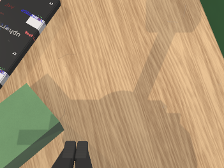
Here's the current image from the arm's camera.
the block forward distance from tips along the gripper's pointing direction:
38mm
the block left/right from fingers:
56mm left
